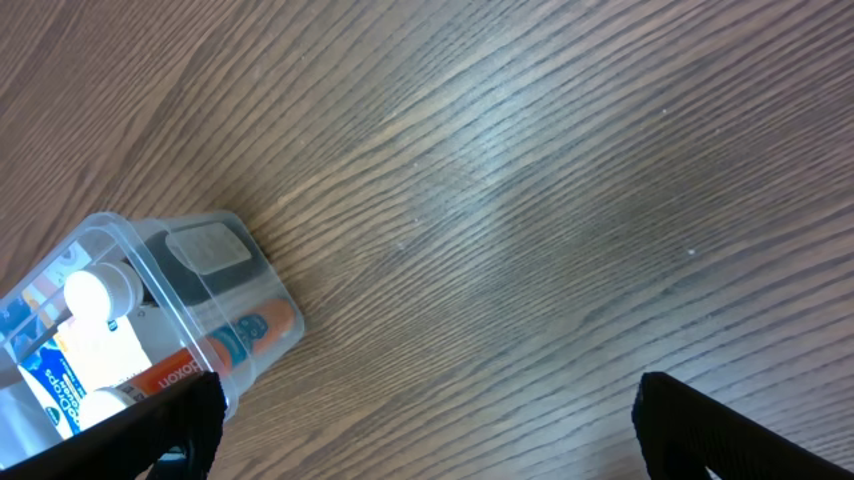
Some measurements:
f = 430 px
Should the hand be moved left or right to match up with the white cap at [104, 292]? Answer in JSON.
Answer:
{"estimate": "left"}
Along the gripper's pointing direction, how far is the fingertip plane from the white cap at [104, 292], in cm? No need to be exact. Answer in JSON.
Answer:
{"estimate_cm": 11}
